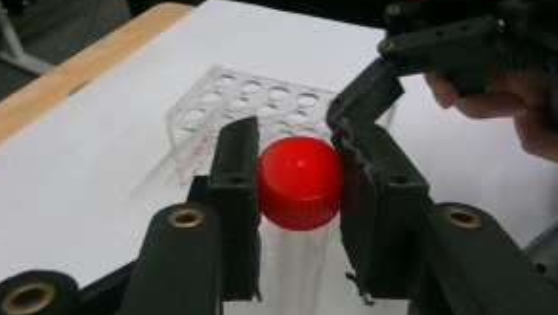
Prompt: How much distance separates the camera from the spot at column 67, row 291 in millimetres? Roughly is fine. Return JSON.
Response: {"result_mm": 60}

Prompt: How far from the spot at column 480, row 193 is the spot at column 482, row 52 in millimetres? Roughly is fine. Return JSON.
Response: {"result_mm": 190}

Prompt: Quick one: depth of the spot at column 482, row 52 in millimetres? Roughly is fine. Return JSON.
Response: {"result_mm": 179}

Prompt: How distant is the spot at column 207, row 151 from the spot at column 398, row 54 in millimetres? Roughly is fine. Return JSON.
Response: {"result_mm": 163}

